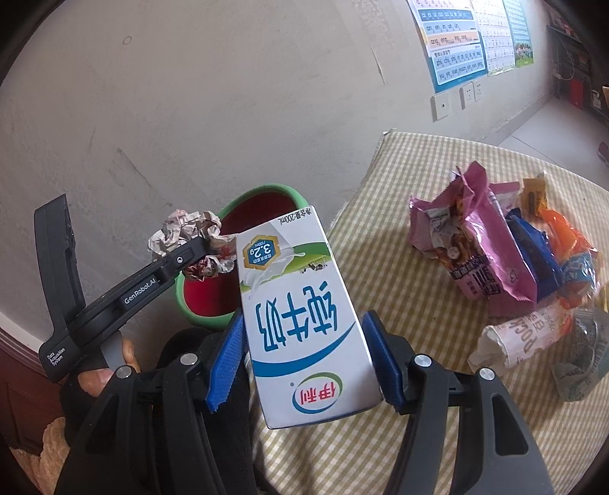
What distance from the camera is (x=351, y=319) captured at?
94 millimetres

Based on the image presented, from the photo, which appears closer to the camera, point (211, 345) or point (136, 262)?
point (211, 345)

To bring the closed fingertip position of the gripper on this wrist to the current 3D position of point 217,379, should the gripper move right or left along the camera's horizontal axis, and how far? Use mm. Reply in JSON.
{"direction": "left", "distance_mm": 32}

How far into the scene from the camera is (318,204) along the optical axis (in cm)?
63.3

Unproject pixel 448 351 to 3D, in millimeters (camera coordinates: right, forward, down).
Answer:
(131, 171, 86)

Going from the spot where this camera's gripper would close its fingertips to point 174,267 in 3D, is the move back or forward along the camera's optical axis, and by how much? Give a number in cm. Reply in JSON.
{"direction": "forward", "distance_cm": 2.6}

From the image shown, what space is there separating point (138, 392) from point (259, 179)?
0.517 metres

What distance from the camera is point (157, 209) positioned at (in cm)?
45.5

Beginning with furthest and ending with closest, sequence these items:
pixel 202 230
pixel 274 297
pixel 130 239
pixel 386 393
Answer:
pixel 130 239 > pixel 202 230 > pixel 274 297 > pixel 386 393

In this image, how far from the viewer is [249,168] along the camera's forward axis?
0.492 metres

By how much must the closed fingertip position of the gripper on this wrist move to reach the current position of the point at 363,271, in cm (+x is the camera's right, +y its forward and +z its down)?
(6.5, 12.7, -2.0)

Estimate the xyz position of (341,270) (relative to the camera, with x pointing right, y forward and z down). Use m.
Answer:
(0.042, 0.269, 0.016)

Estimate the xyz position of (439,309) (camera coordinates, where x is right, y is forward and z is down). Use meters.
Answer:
(0.130, 0.195, 0.051)

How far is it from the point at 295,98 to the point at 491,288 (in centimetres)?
48.7

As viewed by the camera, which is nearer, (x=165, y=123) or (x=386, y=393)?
(x=386, y=393)

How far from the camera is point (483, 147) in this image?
0.265 meters

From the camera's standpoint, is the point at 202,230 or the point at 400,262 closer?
the point at 202,230

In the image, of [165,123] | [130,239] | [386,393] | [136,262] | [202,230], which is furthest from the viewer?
[136,262]

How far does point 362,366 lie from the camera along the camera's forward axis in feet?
0.272

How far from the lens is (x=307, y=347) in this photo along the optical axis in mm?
92

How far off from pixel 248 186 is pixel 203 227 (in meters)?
0.351

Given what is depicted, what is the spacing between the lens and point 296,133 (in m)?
0.477

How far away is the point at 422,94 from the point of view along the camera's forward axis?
0.500 metres

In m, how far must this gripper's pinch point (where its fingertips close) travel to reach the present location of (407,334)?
0.124

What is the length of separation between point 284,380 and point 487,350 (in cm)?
15.8

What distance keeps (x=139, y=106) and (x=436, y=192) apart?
1.748 ft

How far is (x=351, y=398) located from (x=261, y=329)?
5.0 cm
